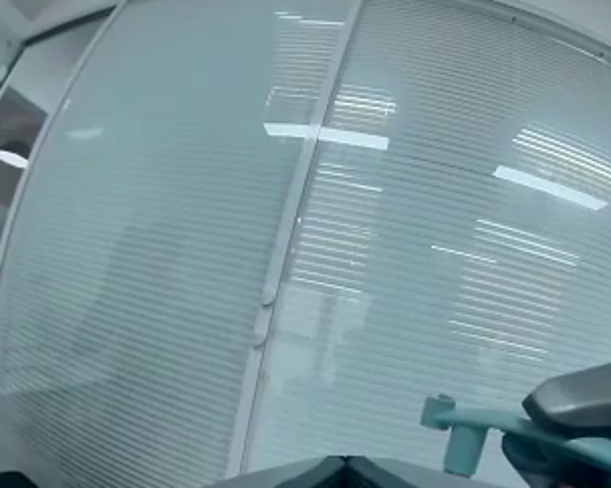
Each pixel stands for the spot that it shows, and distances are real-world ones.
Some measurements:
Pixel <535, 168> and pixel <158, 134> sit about 110.2 centimeters from each other.
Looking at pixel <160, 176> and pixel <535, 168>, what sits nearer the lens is pixel <535, 168>.
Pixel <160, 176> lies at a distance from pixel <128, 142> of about 21.3 centimeters.
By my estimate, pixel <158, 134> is 92.4 centimeters from the camera.
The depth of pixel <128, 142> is 94.0 centimeters.
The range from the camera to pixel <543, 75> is 80.1 centimeters.
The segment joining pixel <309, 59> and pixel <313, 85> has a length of 11.6 centimeters.
